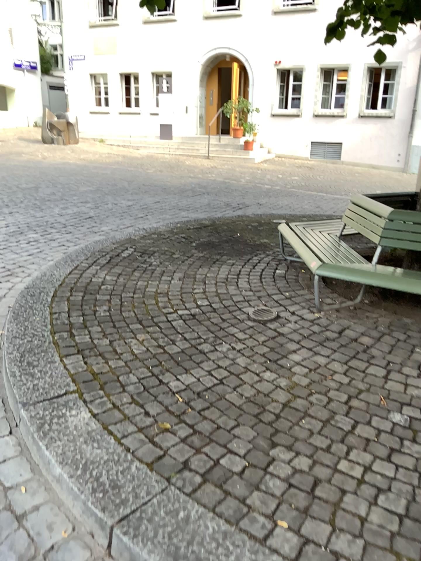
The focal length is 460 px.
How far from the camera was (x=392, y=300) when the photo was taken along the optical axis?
3.70 m

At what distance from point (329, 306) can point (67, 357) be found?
190 cm

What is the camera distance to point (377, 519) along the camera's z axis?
164cm

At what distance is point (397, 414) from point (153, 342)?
143cm

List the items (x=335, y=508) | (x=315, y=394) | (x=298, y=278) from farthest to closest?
(x=298, y=278)
(x=315, y=394)
(x=335, y=508)

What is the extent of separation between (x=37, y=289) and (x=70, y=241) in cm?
141

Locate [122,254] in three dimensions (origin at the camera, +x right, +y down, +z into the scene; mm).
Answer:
(-875, -244, 4586)

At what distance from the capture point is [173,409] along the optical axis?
86.8 inches

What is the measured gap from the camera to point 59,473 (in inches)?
70.4

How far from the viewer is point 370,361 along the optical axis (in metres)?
2.69

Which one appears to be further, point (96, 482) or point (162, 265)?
point (162, 265)

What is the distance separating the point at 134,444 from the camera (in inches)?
76.2

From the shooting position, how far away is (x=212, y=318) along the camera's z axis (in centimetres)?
327

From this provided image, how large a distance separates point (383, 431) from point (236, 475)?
76 cm

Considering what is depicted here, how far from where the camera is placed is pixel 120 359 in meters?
2.63

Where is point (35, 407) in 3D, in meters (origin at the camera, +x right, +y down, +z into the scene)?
(-0.82, 0.60, 2.16)

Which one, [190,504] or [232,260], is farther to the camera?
[232,260]

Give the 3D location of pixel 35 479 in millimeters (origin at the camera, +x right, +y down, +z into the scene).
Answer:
(-704, 803, 1853)

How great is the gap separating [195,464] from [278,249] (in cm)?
338

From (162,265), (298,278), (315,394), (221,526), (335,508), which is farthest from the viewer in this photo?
(162,265)

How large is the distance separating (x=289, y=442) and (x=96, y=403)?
0.91m

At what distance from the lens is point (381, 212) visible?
3.46 metres

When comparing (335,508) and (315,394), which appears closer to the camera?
(335,508)
